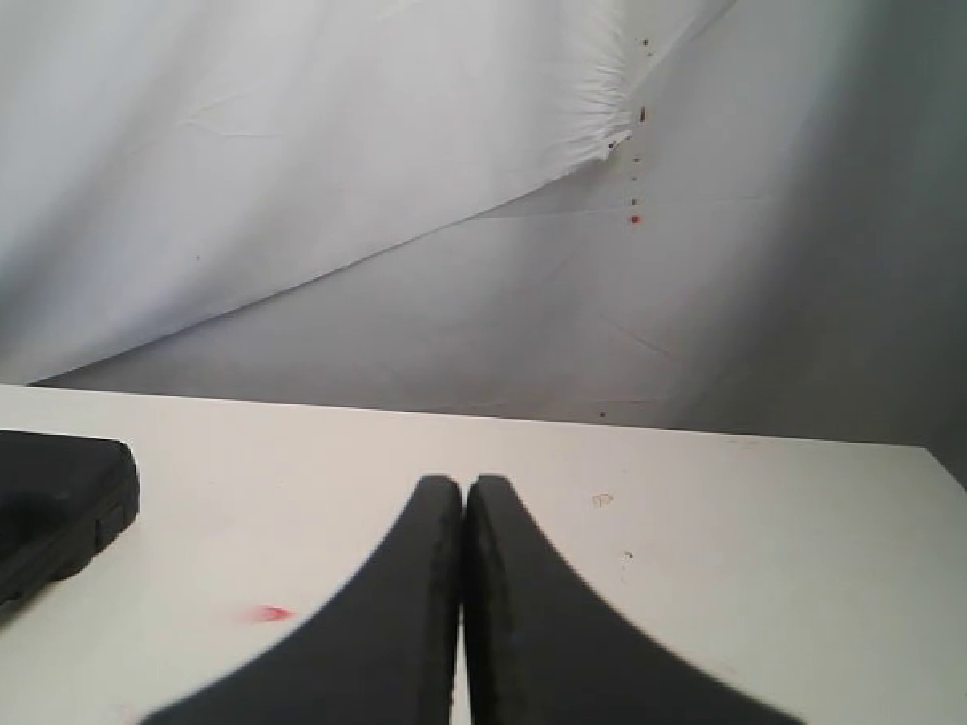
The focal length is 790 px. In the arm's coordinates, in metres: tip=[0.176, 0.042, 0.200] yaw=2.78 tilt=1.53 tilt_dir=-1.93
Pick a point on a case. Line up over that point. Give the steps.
Case: at (21, 512)
Going straight down, the gripper lands: below the picture
Error right in the picture ≈ -0.249 m
Error up in the picture ≈ 0.304 m
Picture right, in the arm's axes = (cos(yaw), sin(yaw)) = (cos(2.78), sin(2.78)) = (-0.935, 0.354)
Picture up, in the arm's axes = (-sin(yaw), cos(yaw)) = (-0.354, -0.935)
Move = error right × picture right + error up × picture up = -0.249 × (-0.935, 0.354) + 0.304 × (-0.354, -0.935) = (0.125, -0.372) m
New position = tip + move = (0.176, 0.042) + (0.125, -0.372) = (0.301, -0.330) m
Distance to move = √(0.125² + (-0.372)²) = 0.392 m
Lined up before the move (within 0.02 m)? 0.392 ≥ 0.02, so no
